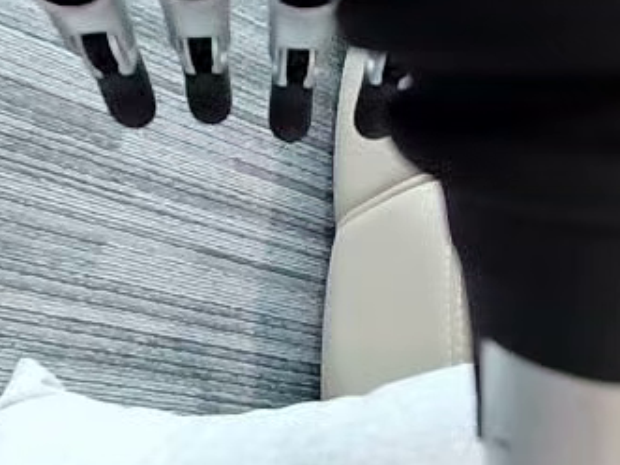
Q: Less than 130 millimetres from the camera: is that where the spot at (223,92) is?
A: No
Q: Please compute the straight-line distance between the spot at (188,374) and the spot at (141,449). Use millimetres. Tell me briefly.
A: Best guess: 208 millimetres.
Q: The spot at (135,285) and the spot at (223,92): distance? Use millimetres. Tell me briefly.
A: Best guess: 295 millimetres.
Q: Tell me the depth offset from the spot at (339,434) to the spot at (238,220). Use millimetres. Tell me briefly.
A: 320 millimetres farther.
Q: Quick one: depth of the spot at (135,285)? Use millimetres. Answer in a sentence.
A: I'd say 441 millimetres.
